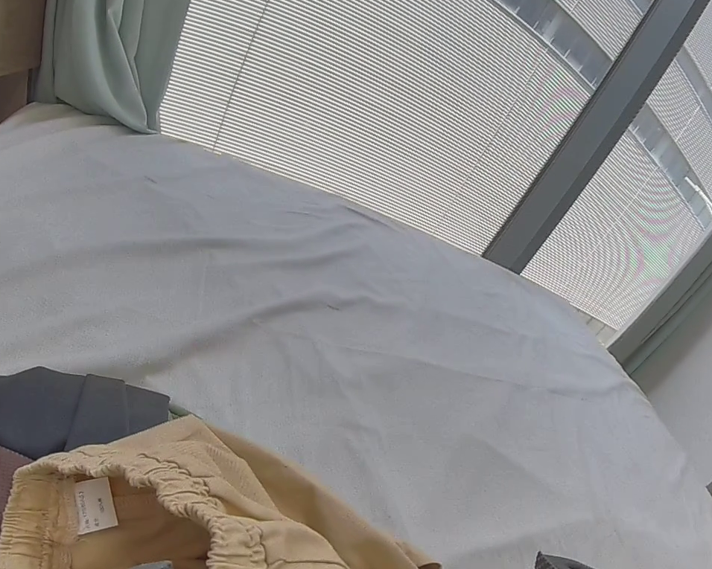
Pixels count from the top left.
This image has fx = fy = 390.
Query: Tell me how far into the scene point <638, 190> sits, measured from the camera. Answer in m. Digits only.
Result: 1.39
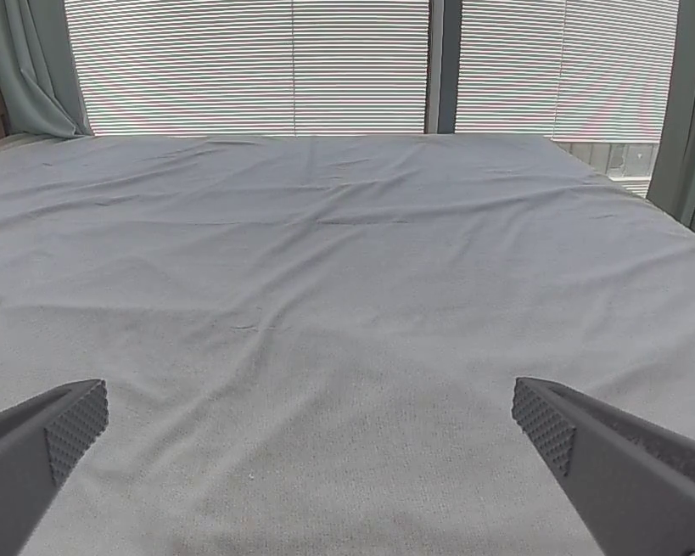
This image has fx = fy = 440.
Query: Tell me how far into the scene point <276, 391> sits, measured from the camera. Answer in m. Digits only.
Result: 0.47
